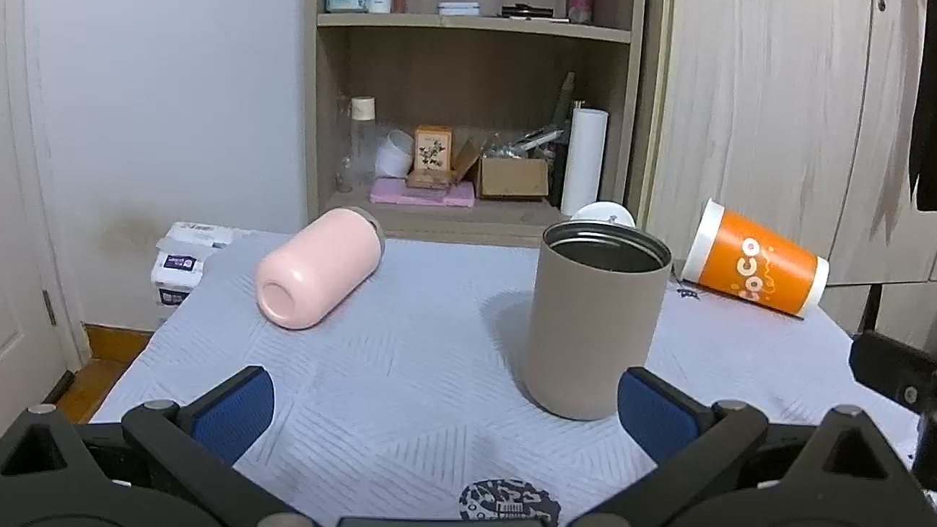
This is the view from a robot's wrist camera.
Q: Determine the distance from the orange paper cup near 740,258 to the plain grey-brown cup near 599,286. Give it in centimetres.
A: 24.4 cm
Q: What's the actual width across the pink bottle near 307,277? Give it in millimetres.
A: 59 mm
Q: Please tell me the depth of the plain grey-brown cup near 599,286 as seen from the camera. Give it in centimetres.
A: 26.9 cm
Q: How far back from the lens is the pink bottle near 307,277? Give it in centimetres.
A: 36.7 cm
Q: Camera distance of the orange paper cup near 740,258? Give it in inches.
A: 16.8 in
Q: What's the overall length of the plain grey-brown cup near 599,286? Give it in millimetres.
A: 117 mm
